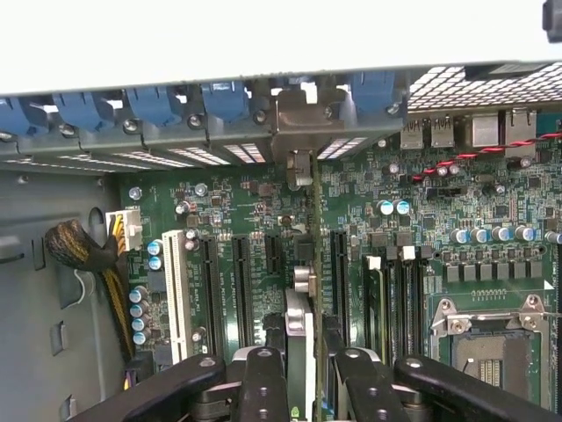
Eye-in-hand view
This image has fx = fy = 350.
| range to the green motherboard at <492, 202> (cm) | 21.5 |
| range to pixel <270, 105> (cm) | 10.7 |
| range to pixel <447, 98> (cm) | 15.7 |
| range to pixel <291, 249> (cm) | 21.8 |
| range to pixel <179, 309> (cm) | 21.0 |
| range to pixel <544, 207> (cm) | 21.4 |
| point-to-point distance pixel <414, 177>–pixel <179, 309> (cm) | 16.0 |
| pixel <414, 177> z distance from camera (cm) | 19.7 |
